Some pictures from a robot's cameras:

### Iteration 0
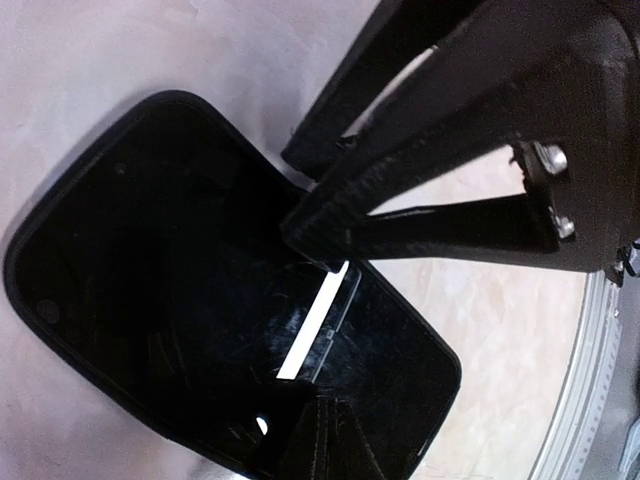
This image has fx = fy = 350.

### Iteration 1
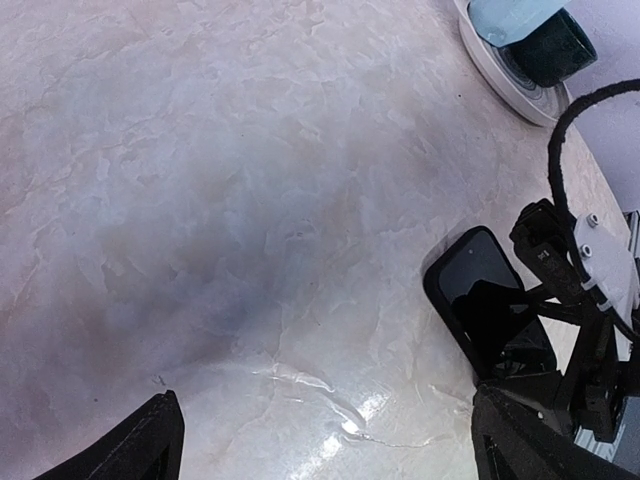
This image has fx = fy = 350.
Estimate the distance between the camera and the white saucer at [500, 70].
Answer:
29.2cm
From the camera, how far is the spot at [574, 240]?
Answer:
12.6cm
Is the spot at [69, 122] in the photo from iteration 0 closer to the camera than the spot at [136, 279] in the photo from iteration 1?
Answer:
yes
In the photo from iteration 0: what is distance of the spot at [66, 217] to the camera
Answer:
6.9cm
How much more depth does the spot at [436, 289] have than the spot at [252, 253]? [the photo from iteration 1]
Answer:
3.4cm
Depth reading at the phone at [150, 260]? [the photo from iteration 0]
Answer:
7.9cm
